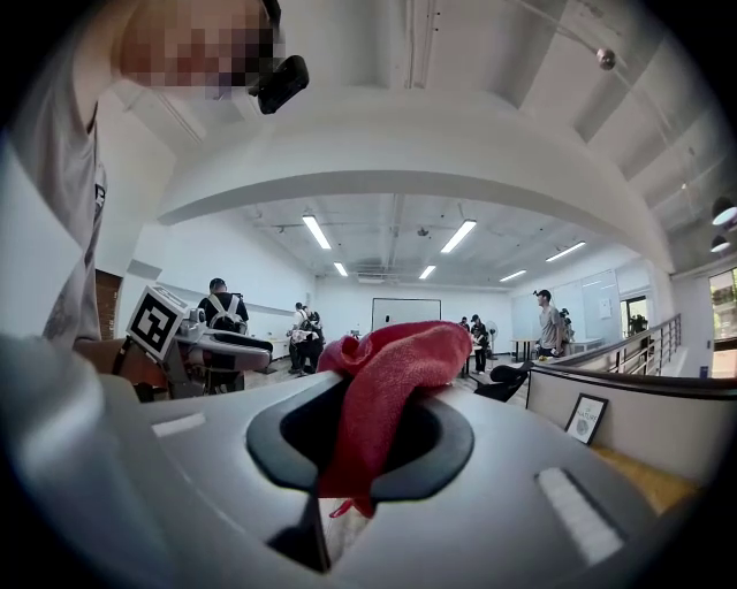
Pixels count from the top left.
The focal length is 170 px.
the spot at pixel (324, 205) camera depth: 3.21 meters
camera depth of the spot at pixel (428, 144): 0.97 meters
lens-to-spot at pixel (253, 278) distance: 3.49 meters
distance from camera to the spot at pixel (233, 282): 2.89 meters
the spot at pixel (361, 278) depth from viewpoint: 5.99 meters
